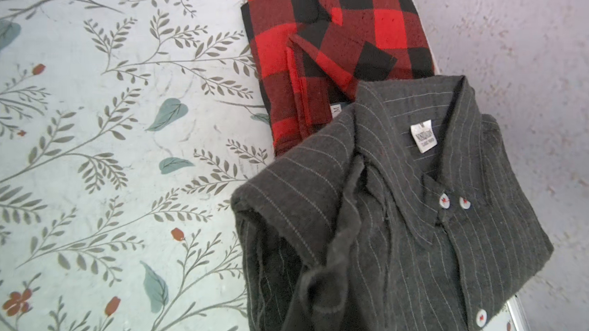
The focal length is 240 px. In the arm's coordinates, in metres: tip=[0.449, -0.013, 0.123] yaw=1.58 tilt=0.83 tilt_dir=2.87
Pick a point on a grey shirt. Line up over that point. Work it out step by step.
Grey shirt: pixel (391, 220)
Spot straight below the gripper: (286, 244)
Offset right in the image ~ 0.050 m
Offset up in the image ~ 0.019 m
Image right, in the arm's axes = (cos(yaw), sin(yaw)) = (cos(1.58), sin(1.58)) = (-0.009, 1.000)
Image up, in the arm's axes = (-sin(yaw), cos(yaw)) = (-1.000, -0.009)
Move = offset right * image right + offset up * image up = 0.050 * (-0.009, 1.000) + 0.019 * (-1.000, -0.009) = (-0.019, 0.050) m
Target = tip + move = (0.449, -0.013) + (-0.019, 0.050) = (0.430, 0.037) m
Length of the move = sqrt((-0.019)**2 + 0.050**2) = 0.053 m
Lined up before the move (within 0.02 m)? 0.053 >= 0.02, so no
